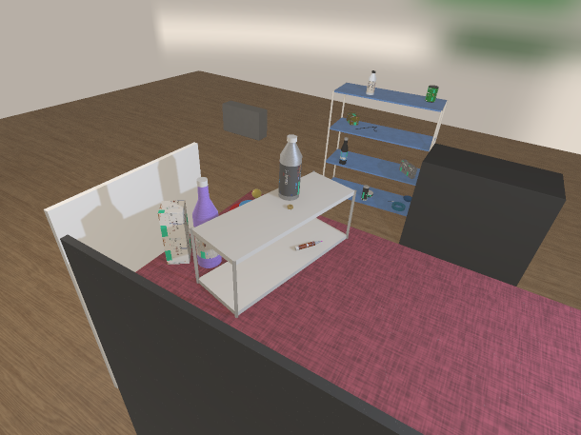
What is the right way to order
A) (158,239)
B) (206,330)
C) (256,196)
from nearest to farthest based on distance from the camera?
(206,330)
(256,196)
(158,239)

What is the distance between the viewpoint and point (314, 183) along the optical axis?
4.009 ft

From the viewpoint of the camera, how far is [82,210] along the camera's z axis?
1222mm

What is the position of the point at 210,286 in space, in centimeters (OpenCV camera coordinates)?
(-23.4, 20.5, 105.5)

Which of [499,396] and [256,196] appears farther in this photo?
[256,196]

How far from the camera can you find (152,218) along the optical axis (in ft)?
4.99

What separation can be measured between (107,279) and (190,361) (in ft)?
0.90

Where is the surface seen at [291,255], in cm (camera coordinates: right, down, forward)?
(0.5, 12.7, 119.1)

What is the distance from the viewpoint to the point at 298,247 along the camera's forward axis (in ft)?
3.96

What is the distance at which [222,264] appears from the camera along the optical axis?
1161 millimetres

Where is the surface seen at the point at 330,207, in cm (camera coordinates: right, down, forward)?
(12.4, -3.3, 111.5)

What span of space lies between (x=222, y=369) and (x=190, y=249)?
0.51m

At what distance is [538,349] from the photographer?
0.95m

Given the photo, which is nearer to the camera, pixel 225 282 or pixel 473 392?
pixel 473 392

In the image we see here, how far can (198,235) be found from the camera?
3.146 ft

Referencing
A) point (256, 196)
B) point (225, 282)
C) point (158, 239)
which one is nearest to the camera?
point (225, 282)

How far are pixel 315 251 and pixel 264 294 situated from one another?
25.5 centimetres

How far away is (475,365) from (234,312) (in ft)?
2.08

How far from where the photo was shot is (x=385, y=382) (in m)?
0.85

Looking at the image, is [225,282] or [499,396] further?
[225,282]

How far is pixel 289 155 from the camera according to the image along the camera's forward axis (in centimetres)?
104.1

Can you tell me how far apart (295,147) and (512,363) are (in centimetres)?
81.0

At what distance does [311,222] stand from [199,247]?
0.45 meters
